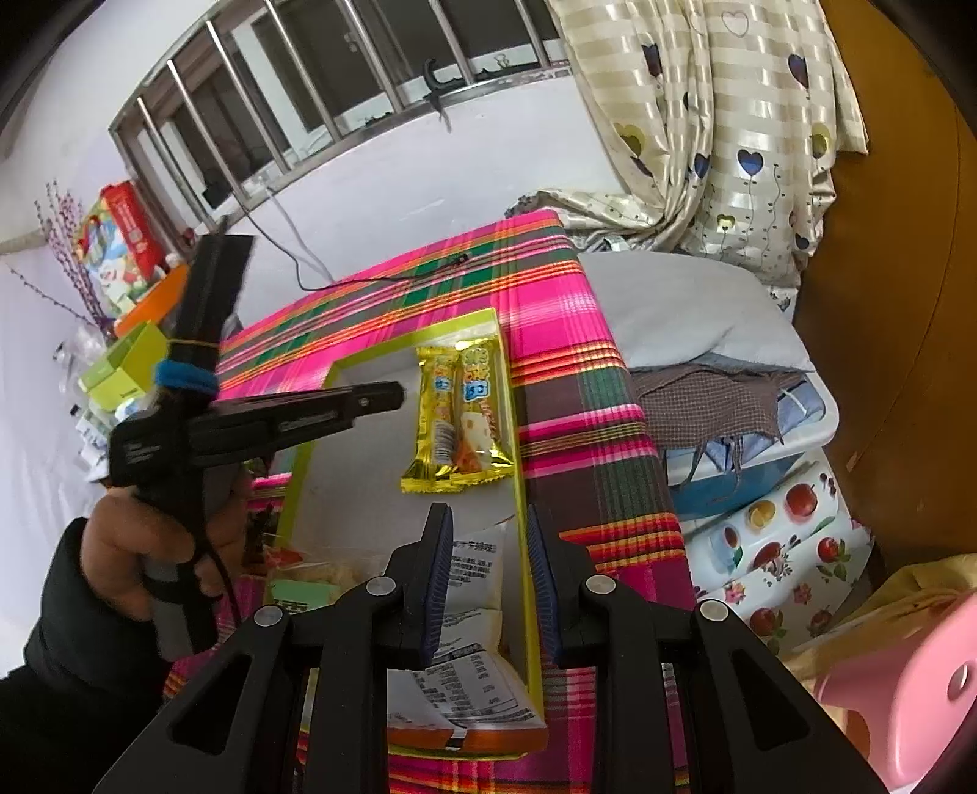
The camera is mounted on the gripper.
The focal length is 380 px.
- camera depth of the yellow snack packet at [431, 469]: 21 centimeters
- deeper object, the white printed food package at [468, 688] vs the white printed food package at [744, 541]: the white printed food package at [744, 541]
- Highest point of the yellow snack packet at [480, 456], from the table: 3 centimeters
